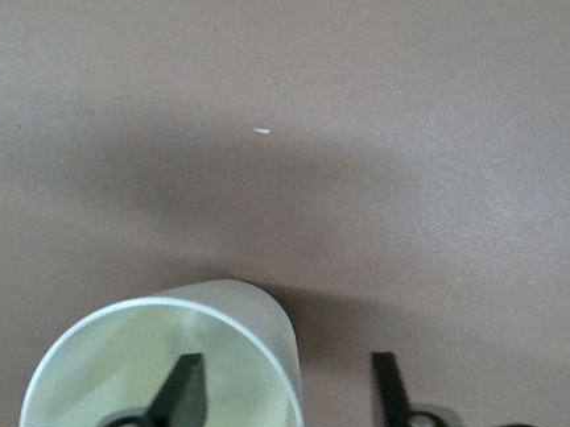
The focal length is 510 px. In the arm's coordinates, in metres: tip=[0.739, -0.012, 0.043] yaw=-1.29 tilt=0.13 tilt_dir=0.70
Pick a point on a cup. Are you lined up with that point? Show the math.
Cup: pixel (110, 364)
Spot straight below the gripper: (294, 351)
Error right in the image ≈ -0.057 m
Error up in the image ≈ 0.005 m, ignoring height (the point only appears below the landing spot because of the viewpoint)
Image right, in the arm's axes = (cos(yaw), sin(yaw)) = (cos(-1.29), sin(-1.29)) = (0.277, -0.961)
Image up, in the arm's axes = (-sin(yaw), cos(yaw)) = (0.961, 0.277)
Move = error right × image right + error up × image up = -0.057 × (0.277, -0.961) + 0.005 × (0.961, 0.277) = (-0.011, 0.056) m
New position = tip + move = (0.739, -0.012) + (-0.011, 0.056) = (0.728, 0.044) m
Distance to move = √((-0.011)² + 0.056²) = 0.057 m
Lined up (within 0.02 m)? 0.057 ≥ 0.02, so no
